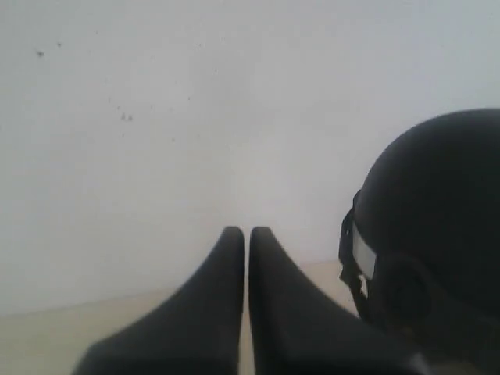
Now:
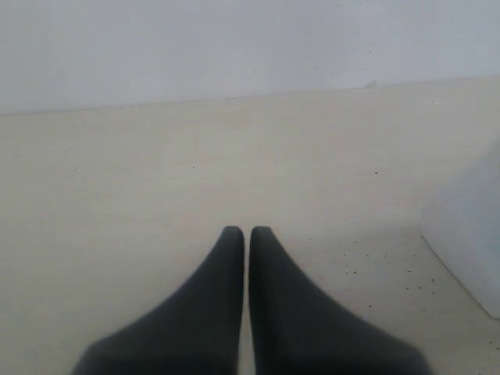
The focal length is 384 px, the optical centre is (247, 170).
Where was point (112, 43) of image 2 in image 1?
[39, 262]
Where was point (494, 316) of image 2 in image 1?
out of view
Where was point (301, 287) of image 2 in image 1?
on the gripper
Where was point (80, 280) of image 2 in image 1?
out of view
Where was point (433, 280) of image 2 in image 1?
out of view
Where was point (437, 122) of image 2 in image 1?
hidden
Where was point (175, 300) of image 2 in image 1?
on the gripper
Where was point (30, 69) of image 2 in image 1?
out of view
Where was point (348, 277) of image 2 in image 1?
out of view
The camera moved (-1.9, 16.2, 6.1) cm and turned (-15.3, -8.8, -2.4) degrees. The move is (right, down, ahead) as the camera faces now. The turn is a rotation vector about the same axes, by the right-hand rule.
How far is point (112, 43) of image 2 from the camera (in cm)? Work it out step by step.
Same point in image 1: (39, 262)
Lens distortion: small
Corrected for the turn = (39, 262) rotated by (15.3, 8.8, 2.4) degrees = (113, 148)
Parallax in y = 148 - 43 = 105 px
Pixels from centre = 148 - 170 = -22 px
Depth = (focal length * move down - pixels from centre * move ahead) / parallax = (384 * 16.2 - (-22) * 6.1) / 105 = (6220.8 - (-134.2)) / 105 = 6355 / 105 = 60.5 cm
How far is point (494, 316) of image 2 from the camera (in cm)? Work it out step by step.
Same point in image 1: out of view, so can't triangulate
Depth by eye ≈ 28.6 cm
